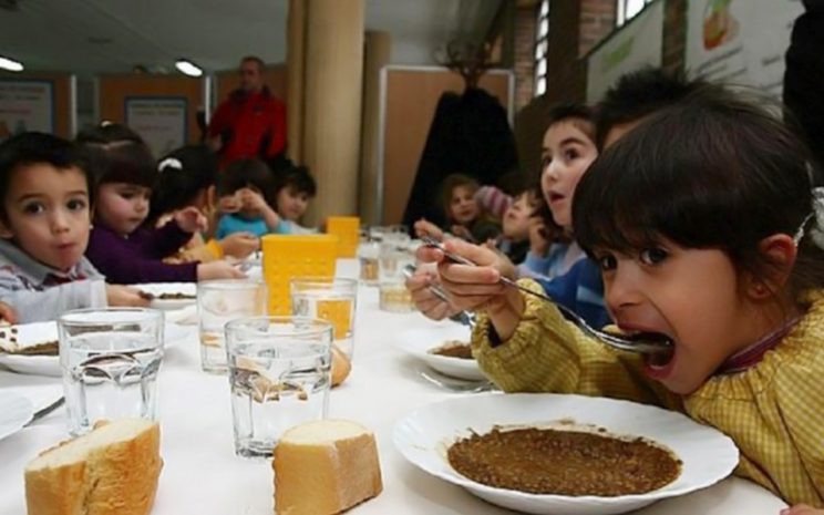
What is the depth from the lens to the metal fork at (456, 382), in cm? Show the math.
Opposite edges: (420, 375), (496, 389)
Physical size across the view ≈ 10.1 cm
Apparent size = √((496 − 420)² + (389 − 375)²) = 77 px
Focal length ≈ 780 px
Distance = focal length × physical size ÷ apparent size = 780 × 10.1 ÷ 77 = 102.3 cm
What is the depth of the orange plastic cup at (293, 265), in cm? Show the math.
Opposite edges: (288, 234), (288, 314)
Physical size across the view ≈ 14.1 cm
Apparent size = 314 − 234 = 80 px
Distance = focal length × physical size ÷ apparent size = 780 × 14.1 ÷ 80 = 137.5 cm
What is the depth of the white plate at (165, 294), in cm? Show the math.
Opposite edges: (133, 286), (197, 286)
Physical size across the view ≈ 13.9 cm
Apparent size = 197 − 133 = 64 px
Distance = focal length × physical size ÷ apparent size = 780 × 13.9 ÷ 64 = 169.4 cm
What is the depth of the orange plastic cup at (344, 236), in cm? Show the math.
Opposite edges: (342, 215), (342, 257)
Physical size across the view ≈ 15.9 cm
Apparent size = 257 − 215 = 42 px
Distance = focal length × physical size ÷ apparent size = 780 × 15.9 ÷ 42 = 295.3 cm
